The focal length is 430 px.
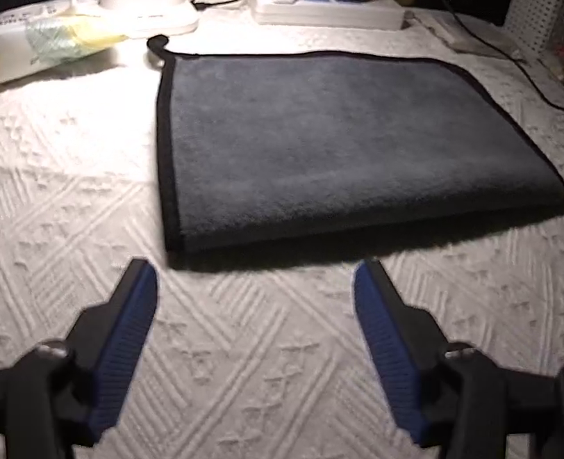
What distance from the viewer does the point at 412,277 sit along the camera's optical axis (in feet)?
0.762

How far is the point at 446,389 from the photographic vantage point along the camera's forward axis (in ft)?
0.253

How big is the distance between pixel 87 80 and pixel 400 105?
0.836 feet

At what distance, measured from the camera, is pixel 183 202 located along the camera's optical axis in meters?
0.216

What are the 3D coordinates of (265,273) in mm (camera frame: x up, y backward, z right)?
(-23, -219, -8)

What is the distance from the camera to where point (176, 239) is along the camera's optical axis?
0.208 meters

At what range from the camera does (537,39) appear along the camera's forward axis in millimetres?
483

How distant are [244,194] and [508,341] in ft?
0.557

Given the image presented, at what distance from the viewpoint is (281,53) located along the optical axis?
355 mm

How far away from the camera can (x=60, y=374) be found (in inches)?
2.81

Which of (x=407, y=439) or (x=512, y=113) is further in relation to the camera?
(x=512, y=113)

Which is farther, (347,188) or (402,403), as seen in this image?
(347,188)

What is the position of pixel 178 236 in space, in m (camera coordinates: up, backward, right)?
(-0.004, -0.208, -0.051)

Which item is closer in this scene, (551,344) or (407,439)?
(407,439)

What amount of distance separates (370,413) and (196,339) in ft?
0.282

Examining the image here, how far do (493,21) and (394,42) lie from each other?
0.273m

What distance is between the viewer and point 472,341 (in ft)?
0.688

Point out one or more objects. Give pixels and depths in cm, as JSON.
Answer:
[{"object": "gray towel", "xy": [345, 145], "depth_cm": 27.8}]
